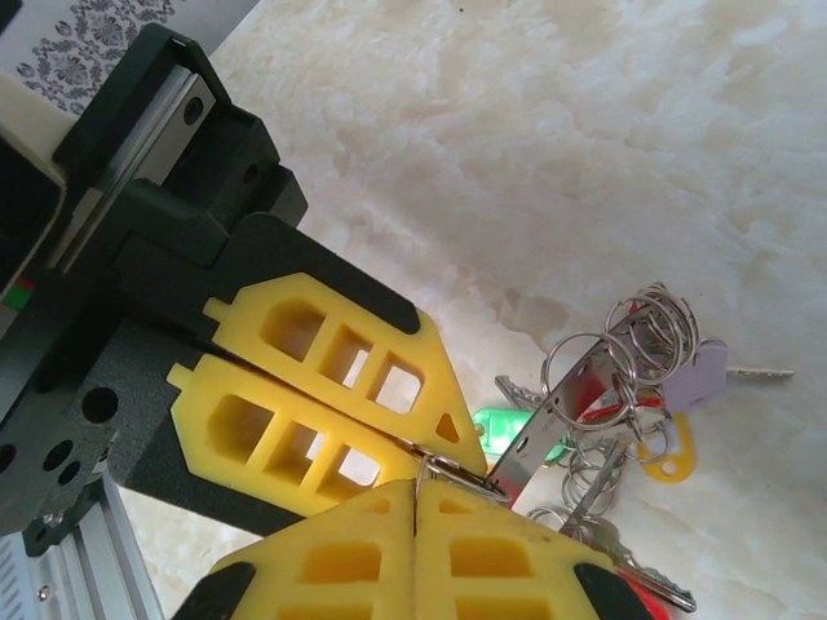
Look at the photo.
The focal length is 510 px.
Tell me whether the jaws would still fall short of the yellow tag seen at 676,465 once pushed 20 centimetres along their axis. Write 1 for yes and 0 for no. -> 0
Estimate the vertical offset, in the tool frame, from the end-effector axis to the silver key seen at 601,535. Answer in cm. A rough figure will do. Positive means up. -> -11
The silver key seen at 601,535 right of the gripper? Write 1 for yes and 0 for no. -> 1
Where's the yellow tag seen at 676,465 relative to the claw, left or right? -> right
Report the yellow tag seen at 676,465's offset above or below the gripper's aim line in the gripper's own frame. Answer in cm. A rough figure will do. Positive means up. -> -8
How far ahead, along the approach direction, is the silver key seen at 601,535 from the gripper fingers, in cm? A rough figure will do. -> 9
